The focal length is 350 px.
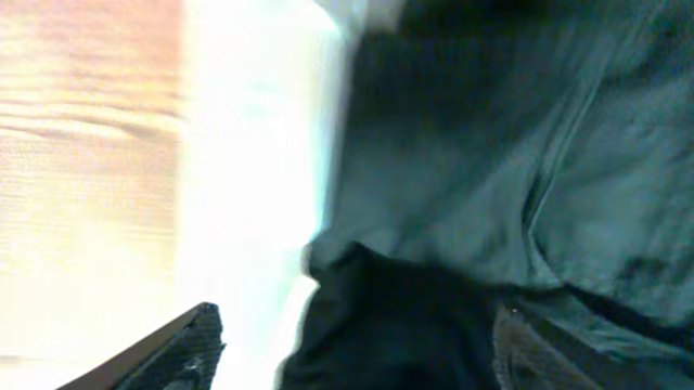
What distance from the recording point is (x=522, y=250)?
0.230 meters

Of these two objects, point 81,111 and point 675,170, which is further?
point 81,111

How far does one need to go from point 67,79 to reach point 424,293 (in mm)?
298

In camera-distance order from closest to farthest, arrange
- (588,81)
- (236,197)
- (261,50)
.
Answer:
(588,81) < (261,50) < (236,197)

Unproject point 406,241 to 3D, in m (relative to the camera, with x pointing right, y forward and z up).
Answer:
(0.039, 0.242, -0.031)

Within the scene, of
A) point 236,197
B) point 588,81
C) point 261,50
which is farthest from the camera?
point 236,197

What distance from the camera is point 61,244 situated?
0.280m

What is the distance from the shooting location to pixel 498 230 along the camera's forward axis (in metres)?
0.230

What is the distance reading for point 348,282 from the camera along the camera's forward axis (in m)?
0.248

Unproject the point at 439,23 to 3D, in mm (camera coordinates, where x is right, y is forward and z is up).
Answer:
(53, 205, 101)

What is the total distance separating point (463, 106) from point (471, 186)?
5.1 centimetres

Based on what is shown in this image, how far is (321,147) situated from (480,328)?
165 millimetres

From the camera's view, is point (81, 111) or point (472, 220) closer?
point (472, 220)

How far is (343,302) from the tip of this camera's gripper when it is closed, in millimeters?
159

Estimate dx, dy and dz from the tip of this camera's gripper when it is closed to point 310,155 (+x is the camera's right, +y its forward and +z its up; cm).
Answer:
(-2.5, 14.3, 6.1)

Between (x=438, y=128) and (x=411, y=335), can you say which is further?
(x=411, y=335)

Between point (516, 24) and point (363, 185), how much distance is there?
5.10 inches

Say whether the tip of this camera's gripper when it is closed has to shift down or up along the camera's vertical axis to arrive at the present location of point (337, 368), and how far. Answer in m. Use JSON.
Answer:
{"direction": "down", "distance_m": 0.089}

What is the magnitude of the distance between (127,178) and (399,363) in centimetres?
23.9

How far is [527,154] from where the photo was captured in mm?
216

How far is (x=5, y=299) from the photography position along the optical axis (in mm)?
299

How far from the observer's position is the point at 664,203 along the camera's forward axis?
0.683 feet

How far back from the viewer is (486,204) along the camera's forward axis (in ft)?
0.747

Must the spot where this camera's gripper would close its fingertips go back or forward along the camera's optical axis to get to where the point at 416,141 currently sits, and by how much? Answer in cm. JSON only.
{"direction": "forward", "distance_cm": 12.9}

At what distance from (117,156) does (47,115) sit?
0.062 metres

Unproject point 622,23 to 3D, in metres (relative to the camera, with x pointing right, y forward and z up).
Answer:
(0.146, 0.186, 0.092)

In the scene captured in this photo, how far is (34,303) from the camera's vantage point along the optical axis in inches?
11.66
